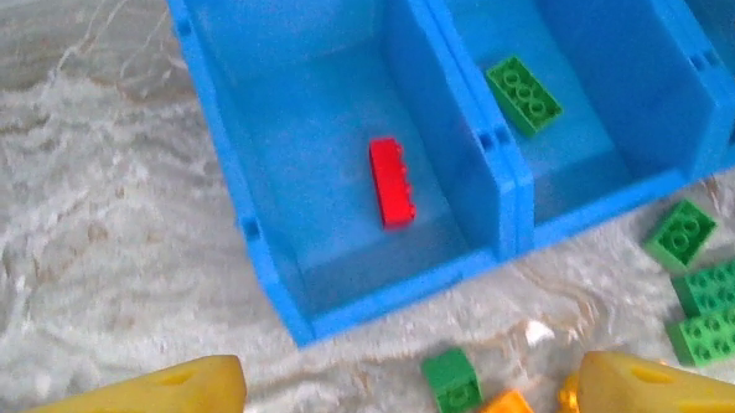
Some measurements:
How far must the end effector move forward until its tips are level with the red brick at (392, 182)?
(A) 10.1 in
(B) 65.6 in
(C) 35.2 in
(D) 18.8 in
(A)
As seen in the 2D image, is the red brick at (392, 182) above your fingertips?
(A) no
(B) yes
(B)
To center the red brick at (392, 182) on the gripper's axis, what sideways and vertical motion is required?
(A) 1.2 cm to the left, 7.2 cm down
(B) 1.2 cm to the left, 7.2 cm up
(A)
